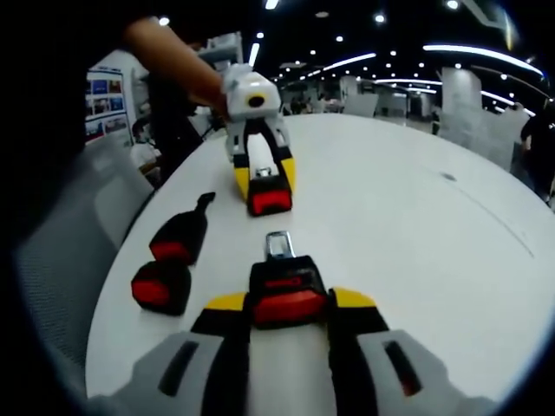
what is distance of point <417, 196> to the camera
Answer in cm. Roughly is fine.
21 cm.
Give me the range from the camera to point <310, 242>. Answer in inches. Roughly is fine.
7 in.
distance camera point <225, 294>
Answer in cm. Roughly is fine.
13 cm.
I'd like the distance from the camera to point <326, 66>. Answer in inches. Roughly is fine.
168 in.
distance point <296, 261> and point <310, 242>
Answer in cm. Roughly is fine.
5 cm.
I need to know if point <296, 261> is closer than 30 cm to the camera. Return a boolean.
True
